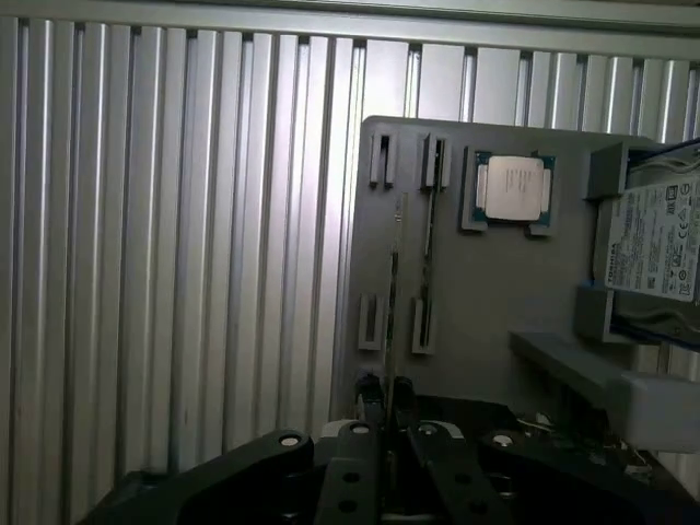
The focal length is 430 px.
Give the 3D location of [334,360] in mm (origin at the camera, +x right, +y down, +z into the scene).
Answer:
(-11, 68, 315)

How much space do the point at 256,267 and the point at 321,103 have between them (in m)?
0.126

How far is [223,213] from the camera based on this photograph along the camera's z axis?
1.015ft

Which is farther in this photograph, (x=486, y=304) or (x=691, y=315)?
(x=486, y=304)

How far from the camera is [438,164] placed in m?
0.277

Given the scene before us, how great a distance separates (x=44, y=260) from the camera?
12.25 inches

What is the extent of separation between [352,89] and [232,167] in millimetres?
103

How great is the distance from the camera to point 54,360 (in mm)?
314

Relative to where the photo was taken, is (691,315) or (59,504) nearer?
(691,315)

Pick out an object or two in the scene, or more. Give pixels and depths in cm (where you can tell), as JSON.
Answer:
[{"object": "ram", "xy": [396, 275]}, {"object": "labelled hard drive", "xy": [656, 242], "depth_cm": 23.2}, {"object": "fixture plate", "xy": [492, 307], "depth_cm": 30.2}, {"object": "CPU chip", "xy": [511, 189], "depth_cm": 28.5}]

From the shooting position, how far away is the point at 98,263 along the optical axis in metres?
0.311

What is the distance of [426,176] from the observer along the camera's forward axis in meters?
0.281

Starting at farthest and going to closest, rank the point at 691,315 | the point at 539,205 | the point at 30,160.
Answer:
the point at 30,160 > the point at 539,205 > the point at 691,315

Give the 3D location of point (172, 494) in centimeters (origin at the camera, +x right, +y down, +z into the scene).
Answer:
(-3.2, 4.2, 7.8)

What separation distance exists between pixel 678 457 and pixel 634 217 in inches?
7.77

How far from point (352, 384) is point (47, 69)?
0.315 meters

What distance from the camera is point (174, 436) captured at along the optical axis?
0.317m

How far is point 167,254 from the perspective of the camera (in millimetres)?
310
